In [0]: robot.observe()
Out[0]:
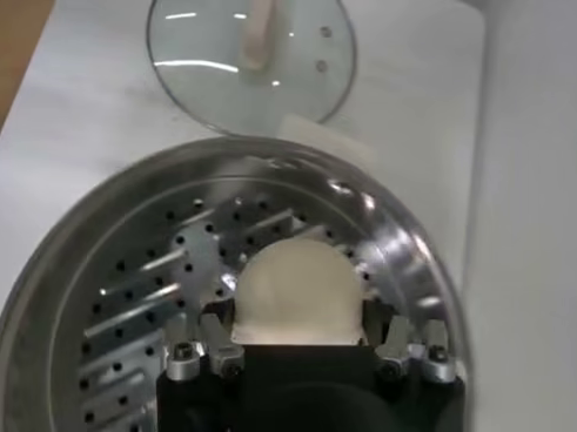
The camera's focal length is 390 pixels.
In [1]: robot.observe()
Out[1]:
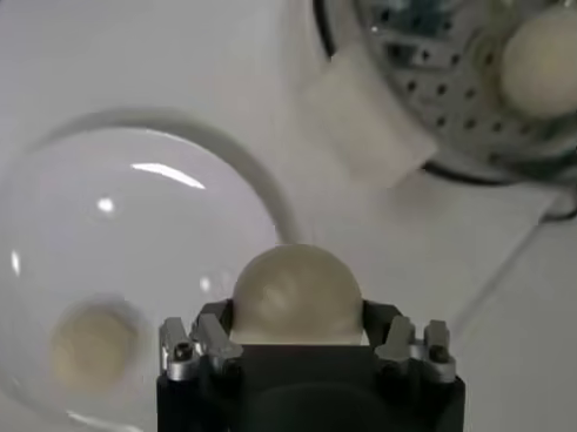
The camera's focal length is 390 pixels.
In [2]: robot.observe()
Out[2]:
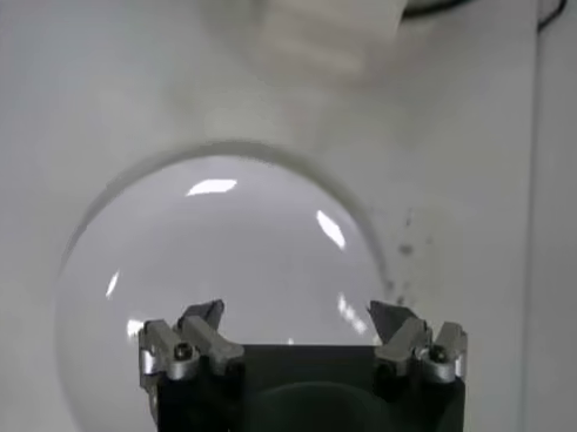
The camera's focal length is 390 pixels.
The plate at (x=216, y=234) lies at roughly 38.9 centimetres from the camera.
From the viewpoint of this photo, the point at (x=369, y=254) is 39.9 centimetres away.
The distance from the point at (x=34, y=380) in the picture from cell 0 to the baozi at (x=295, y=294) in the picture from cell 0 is 18.3 centimetres.
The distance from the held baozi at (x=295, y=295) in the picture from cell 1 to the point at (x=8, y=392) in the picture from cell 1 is 40.3 centimetres.
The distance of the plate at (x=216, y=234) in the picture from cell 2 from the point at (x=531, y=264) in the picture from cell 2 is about 35.9 centimetres.
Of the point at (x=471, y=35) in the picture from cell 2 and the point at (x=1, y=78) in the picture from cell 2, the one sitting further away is the point at (x=471, y=35) in the picture from cell 2.
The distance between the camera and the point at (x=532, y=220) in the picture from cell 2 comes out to 45.0 centimetres.
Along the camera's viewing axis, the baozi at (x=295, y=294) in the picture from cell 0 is 21.5 centimetres out.
